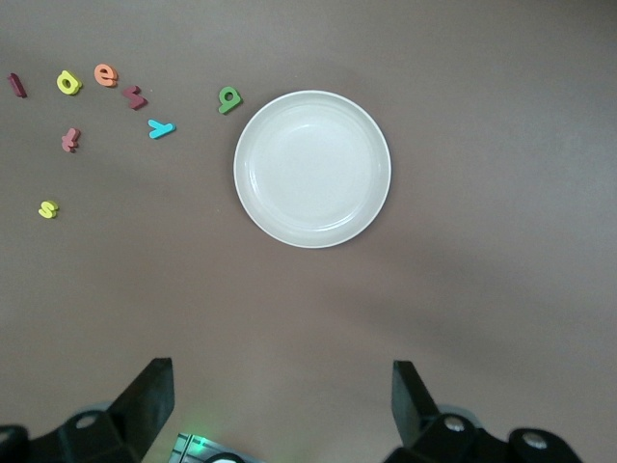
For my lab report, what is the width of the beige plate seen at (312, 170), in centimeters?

~19.8 cm

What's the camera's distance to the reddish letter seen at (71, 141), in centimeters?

~49.9 cm

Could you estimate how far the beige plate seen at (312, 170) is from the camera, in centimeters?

~48.7 cm

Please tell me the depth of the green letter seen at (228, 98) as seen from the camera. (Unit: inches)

~18.7 in

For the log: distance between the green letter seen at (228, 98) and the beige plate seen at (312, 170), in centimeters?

~14.0 cm

